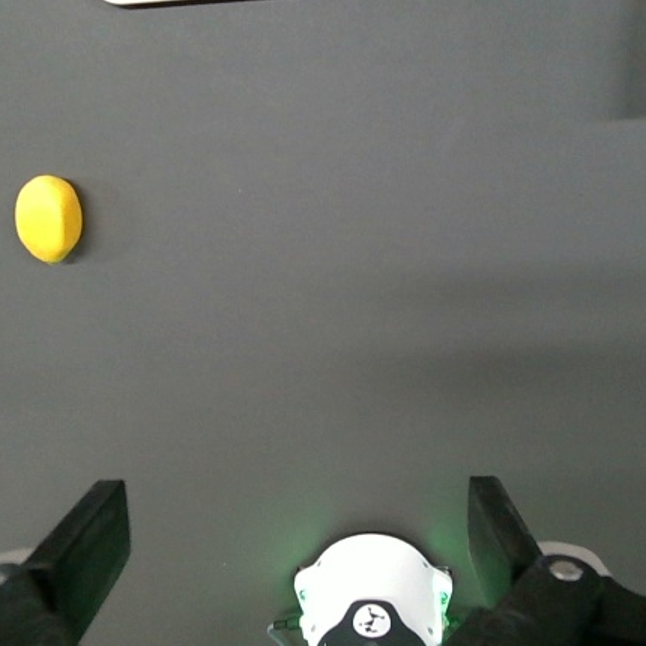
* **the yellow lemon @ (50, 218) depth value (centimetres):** 55
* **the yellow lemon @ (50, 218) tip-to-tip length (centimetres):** 9
